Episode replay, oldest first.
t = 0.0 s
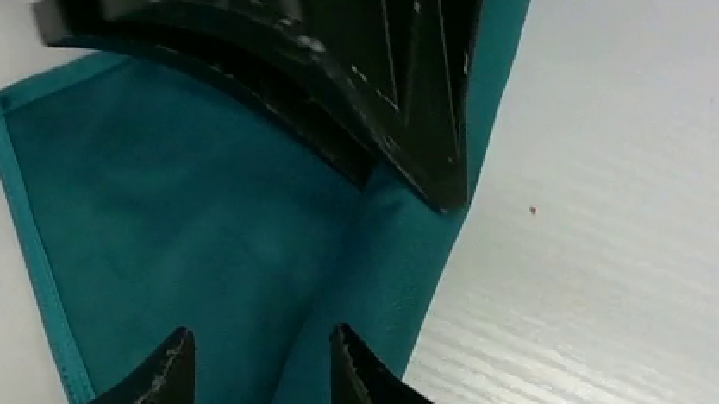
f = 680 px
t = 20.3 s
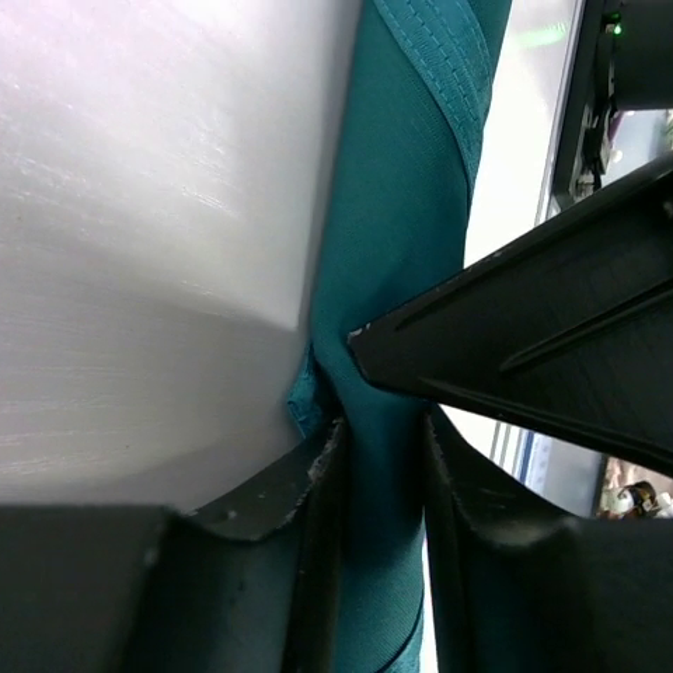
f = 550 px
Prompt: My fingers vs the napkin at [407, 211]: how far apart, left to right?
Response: 0.7 cm right to line up with the napkin at [407, 211].

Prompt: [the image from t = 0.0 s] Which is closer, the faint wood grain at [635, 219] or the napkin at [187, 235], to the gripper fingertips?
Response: My pick is the napkin.

